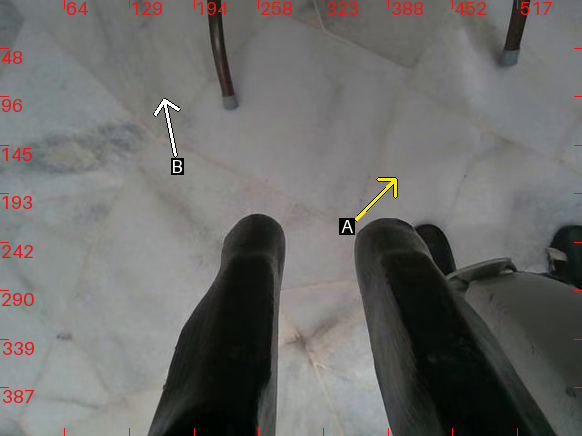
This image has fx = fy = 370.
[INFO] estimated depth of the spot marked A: 593 mm
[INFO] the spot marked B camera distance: 637 mm
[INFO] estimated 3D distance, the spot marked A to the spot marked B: 413 mm
